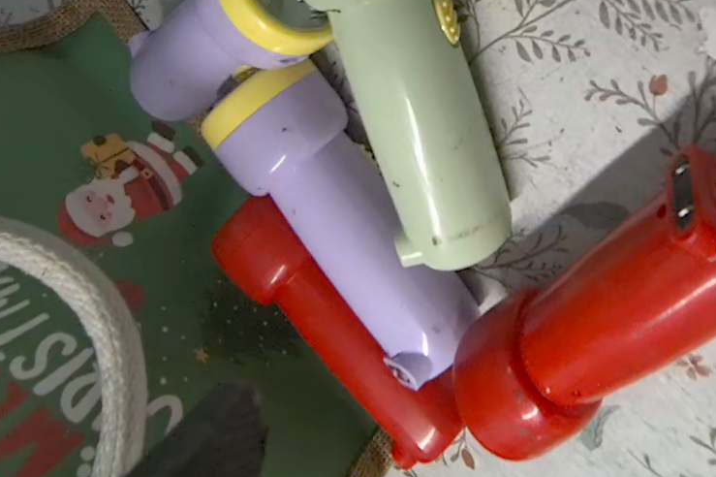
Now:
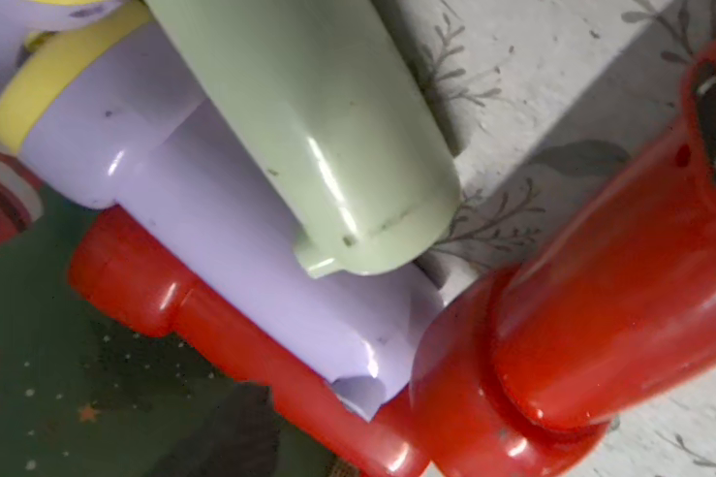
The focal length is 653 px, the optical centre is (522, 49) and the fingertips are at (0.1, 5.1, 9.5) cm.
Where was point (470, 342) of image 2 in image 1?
[503, 336]
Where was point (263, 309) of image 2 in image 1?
[353, 290]
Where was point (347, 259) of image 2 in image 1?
[430, 254]
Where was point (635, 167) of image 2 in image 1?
[632, 219]
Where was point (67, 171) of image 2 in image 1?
[245, 164]
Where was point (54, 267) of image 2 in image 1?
[186, 241]
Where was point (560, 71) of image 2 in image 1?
[592, 150]
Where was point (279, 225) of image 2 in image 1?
[380, 228]
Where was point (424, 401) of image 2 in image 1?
[463, 378]
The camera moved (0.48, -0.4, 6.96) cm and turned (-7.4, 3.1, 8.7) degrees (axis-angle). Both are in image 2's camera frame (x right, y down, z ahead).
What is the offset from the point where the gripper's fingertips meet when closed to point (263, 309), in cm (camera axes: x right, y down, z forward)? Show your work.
Same point in image 1: (353, 290)
Lens distortion: small
Corrected for the turn = (353, 290) rotated by (7.4, -3.1, -8.7) degrees = (354, 225)
Shift in x = 354 − 263 = 91 px
Pixels from centre = 354 − 522 = -168 px
Depth = (focal length × move right − pixels from centre × move ahead) ÷ shift = (653 × 0.48 − (-168) × 6.96) ÷ 91 = (313.44 − (-1169.28)) ÷ 91 = 1482.72 ÷ 91 = 16.3 cm
Right of the camera ≈ -6.5 cm
Down from the camera ≈ 6.1 cm
Offset = (right, down, depth) − fingertips = (-6.5, 6.1, 16.3) − (0.1, 5.1, 9.5) = (-6.6, 1.0, 6.8) cm
Would closing now pinch that exact spot? no
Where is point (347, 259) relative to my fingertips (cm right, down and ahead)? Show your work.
Same point in image 1: (430, 254)
Lens distortion: small
Corrected for the turn = (430, 254) rotated by (7.4, -3.1, -8.7) degrees = (422, 180)
Shift in y = 180 − 259 = -79 px
Pixels from centre = 180 − 49 = 131 px
Depth = (focal length × move down − pixels from centre × move ahead) ÷ shift = (653 × (-0.4) − 131 × 6.96) ÷ (-79) = (-261.2 − 911.76) ÷ (-79) = -1172.96 ÷ (-79) = 14.8 cm
Right of the camera ≈ -4.0 cm
Down from the camera ≈ 4.4 cm
Offset = (right, down, depth) − fingertips = (-4.0, 4.4, 14.8) − (0.1, 5.1, 9.5) = (-4.1, -0.7, 5.3) cm
Would closing now pinch that exact spot? no
